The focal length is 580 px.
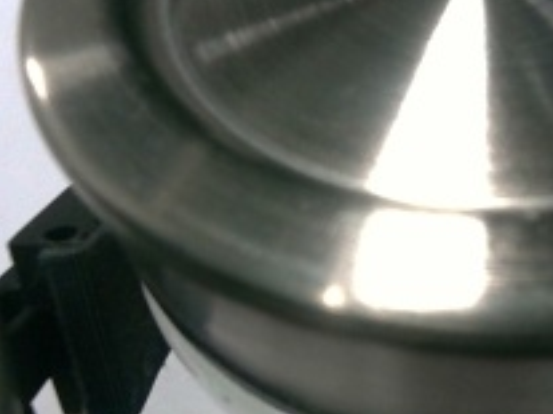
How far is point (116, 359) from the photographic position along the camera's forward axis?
3.35 inches

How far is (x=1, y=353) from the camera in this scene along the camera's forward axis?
0.069 meters

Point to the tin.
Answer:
(468,164)

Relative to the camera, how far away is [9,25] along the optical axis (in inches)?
11.84

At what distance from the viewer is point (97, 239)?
82 millimetres

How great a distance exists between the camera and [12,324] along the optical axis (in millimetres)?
80
